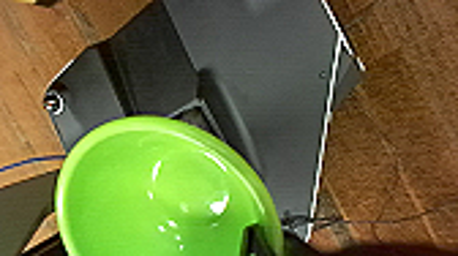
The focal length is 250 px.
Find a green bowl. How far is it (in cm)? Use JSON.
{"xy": [164, 194], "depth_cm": 15.7}
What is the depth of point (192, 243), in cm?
15.5
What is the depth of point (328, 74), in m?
0.368
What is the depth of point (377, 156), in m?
0.647
